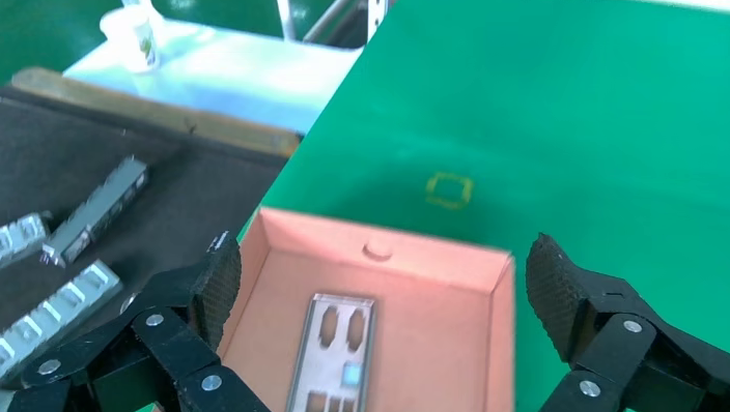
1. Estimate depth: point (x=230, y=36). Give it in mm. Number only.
837
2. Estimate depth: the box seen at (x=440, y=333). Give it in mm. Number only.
326
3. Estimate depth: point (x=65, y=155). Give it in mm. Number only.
548
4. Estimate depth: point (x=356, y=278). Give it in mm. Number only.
356
